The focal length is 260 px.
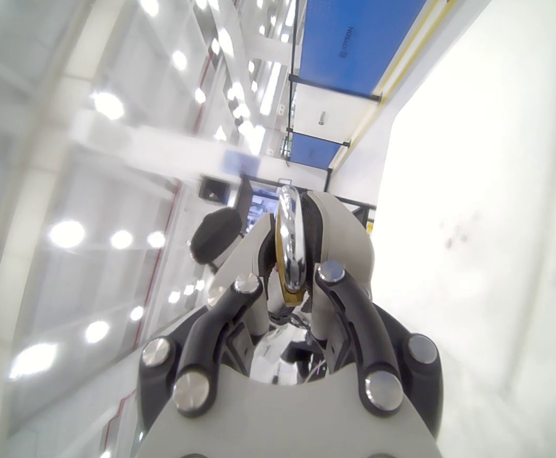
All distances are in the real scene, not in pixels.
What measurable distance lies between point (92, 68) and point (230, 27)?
2.498 meters

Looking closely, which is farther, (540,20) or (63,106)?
(63,106)

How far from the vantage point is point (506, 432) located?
0.164 meters

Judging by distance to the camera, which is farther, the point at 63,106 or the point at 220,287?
the point at 63,106

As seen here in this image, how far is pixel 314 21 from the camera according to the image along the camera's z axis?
223.5cm

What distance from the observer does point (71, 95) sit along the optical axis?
2206 mm

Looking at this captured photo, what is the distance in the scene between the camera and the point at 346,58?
2556 millimetres

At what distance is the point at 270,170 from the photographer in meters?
4.779

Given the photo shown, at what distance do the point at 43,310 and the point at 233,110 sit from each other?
4.331 m

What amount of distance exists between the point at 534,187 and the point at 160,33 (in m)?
4.040

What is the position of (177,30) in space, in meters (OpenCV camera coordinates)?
(-1.328, -2.609, 3.265)

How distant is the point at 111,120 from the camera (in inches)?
110.10

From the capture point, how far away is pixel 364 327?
0.072 metres

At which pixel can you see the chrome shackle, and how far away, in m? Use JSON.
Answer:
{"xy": [289, 235], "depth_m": 0.102}

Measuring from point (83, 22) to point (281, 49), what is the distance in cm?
313.7

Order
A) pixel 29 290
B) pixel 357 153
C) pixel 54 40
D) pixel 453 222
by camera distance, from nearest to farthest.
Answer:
pixel 453 222 → pixel 54 40 → pixel 29 290 → pixel 357 153

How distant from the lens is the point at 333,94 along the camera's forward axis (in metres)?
3.188

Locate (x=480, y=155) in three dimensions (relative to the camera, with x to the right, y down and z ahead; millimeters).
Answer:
(219, -80, 254)
